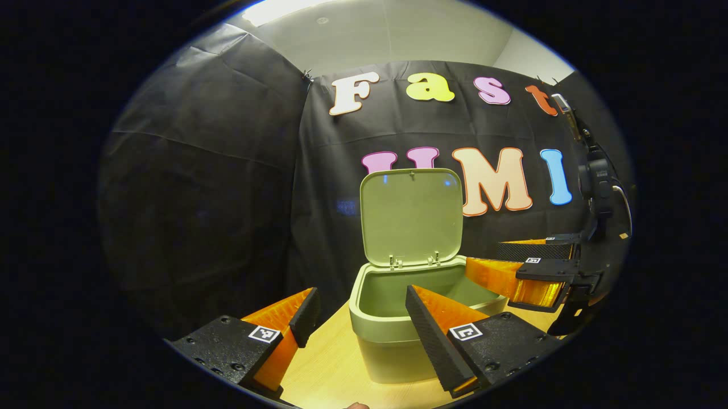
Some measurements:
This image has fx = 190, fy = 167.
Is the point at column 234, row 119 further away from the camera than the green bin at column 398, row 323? Yes
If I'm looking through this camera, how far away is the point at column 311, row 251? 83.8cm
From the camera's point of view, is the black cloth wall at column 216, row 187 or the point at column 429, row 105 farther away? The point at column 429, row 105
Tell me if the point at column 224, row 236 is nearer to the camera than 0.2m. No
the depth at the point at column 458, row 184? 31.7cm
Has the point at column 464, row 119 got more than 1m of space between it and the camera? No
